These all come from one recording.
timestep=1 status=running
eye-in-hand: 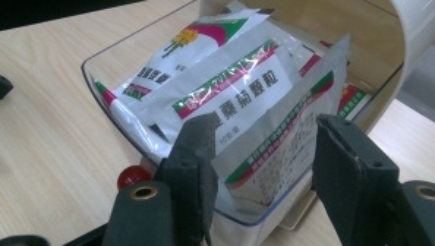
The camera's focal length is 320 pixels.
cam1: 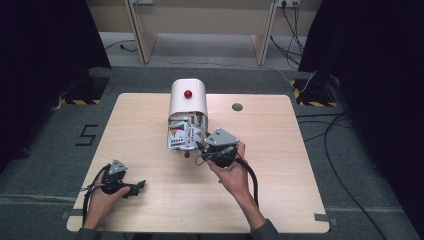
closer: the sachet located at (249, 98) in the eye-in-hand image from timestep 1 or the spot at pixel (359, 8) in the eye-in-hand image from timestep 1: The sachet located at (249, 98) in the eye-in-hand image from timestep 1
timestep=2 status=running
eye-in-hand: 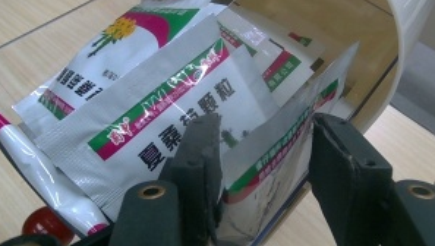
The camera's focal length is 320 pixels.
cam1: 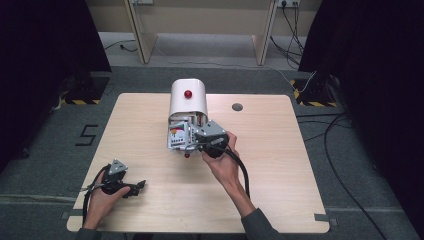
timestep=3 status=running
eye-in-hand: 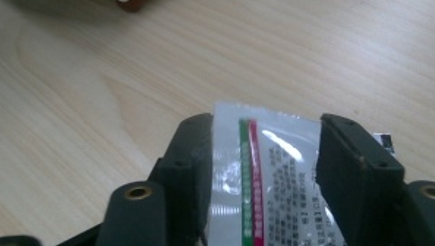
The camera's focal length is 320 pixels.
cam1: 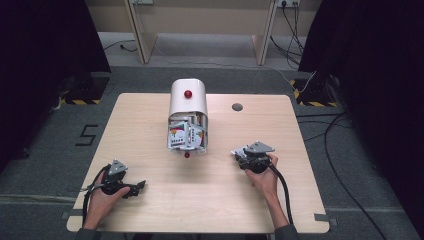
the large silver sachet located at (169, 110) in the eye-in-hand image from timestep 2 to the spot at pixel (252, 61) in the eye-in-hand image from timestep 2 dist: 4.5 centimeters
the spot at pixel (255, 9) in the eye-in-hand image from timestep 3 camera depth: 20.4 centimeters
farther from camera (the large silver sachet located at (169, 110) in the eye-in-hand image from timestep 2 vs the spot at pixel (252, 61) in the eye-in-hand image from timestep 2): The spot at pixel (252, 61) in the eye-in-hand image from timestep 2
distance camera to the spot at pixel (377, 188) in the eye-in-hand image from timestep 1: 6.8 centimeters
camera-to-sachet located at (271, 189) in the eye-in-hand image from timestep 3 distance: 11.7 centimeters
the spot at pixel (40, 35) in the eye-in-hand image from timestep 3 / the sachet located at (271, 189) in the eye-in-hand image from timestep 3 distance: 16.0 centimeters
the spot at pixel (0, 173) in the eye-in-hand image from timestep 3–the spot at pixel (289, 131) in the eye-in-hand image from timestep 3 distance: 11.9 centimeters
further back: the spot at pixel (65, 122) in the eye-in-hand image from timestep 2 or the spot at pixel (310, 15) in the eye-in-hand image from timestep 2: The spot at pixel (310, 15) in the eye-in-hand image from timestep 2
